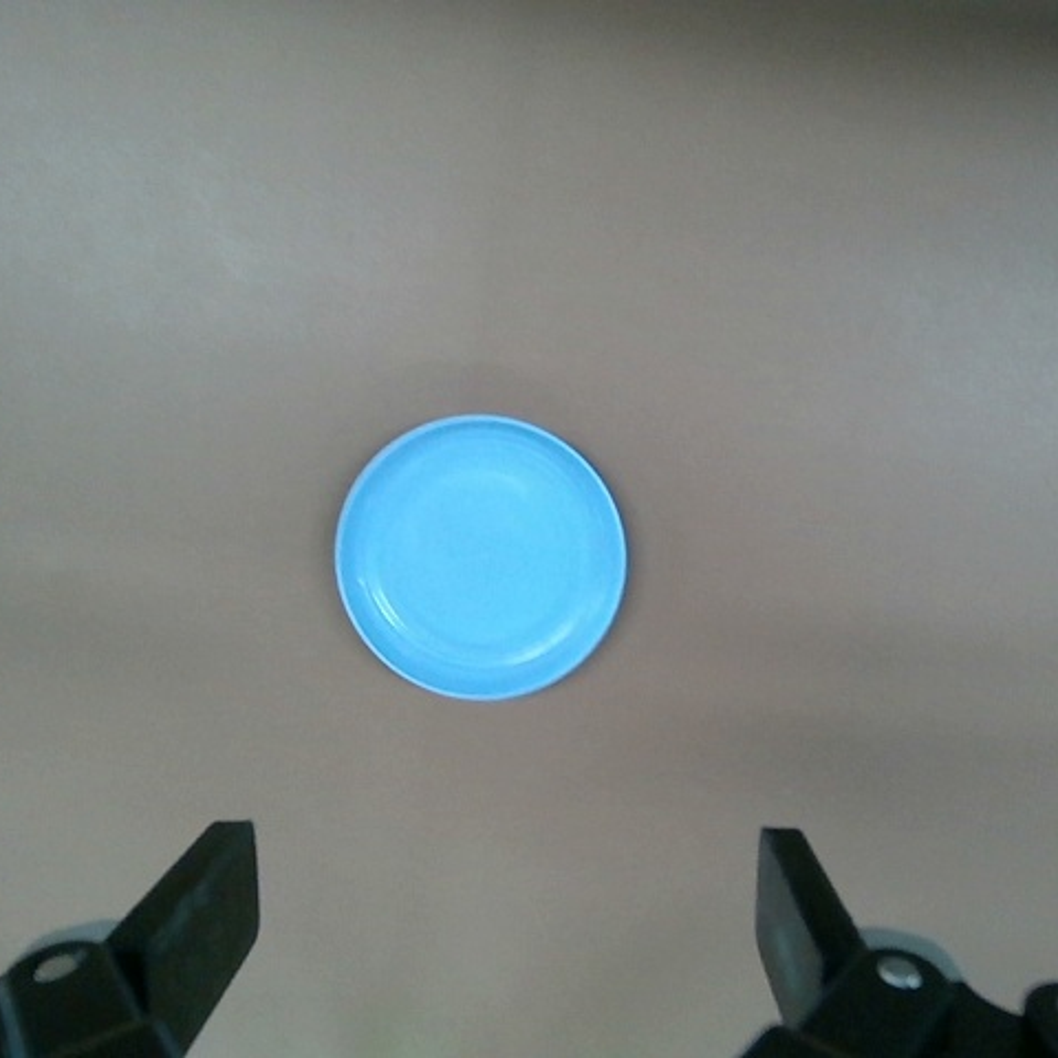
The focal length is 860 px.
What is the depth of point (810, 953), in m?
0.116
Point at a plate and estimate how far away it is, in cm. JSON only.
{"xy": [481, 534], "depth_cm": 60.0}
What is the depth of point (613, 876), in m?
0.645
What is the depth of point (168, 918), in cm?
11.7
